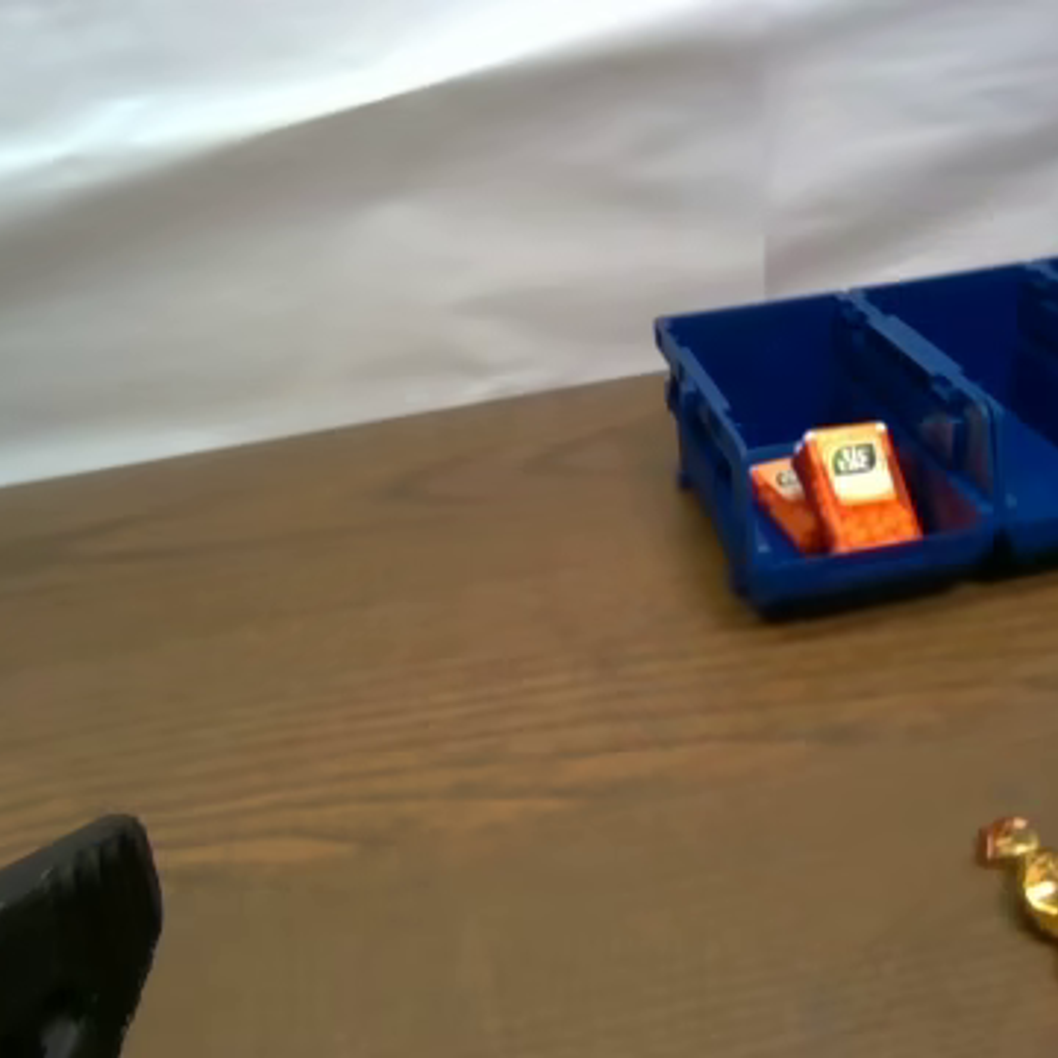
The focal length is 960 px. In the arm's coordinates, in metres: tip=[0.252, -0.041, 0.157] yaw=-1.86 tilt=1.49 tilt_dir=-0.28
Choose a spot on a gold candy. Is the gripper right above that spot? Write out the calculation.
Gold candy: at (1030, 877)
Going straight down, the gripper lands: below the picture
Error right in the picture: about 0.100 m
Error up in the picture: about 0.120 m
Picture right, in the arm's axes = (cos(yaw), sin(yaw)) = (cos(-1.86), sin(-1.86)) = (-0.285, -0.958)
Picture up, in the arm's axes = (-sin(yaw), cos(yaw)) = (0.958, -0.285)
Move = error right * picture right + error up * picture up = 0.100 * (-0.285, -0.958) + 0.120 * (0.958, -0.285) = (0.086, -0.130) m
Goal = tip + move = (0.252, -0.041) + (0.086, -0.130) = (0.338, -0.171) m
Length of the move = sqrt(0.086^2 + (-0.130)^2) = 0.156 m
Lined up (within 0.02 m)? 0.156 >= 0.02, so no
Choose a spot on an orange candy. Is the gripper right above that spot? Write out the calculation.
Orange candy: at (856, 483)
Going straight down, the gripper lands: below the picture
Error right in the picture: about 0.078 m
Error up in the picture: about 0.287 m
Picture right, in the arm's axes = (cos(yaw), sin(yaw)) = (cos(-1.86), sin(-1.86)) = (-0.285, -0.958)
Picture up, in the arm's axes = (-sin(yaw), cos(yaw)) = (0.958, -0.285)
Move = error right * picture right + error up * picture up = 0.078 * (-0.285, -0.958) + 0.287 * (0.958, -0.285) = (0.253, -0.157) m
Goal = tip + move = (0.252, -0.041) + (0.253, -0.157) = (0.505, -0.198) m
Length of the move = sqrt(0.253^2 + (-0.157)^2) = 0.298 m
Lined up (within 0.02 m)? 0.298 >= 0.02, so no
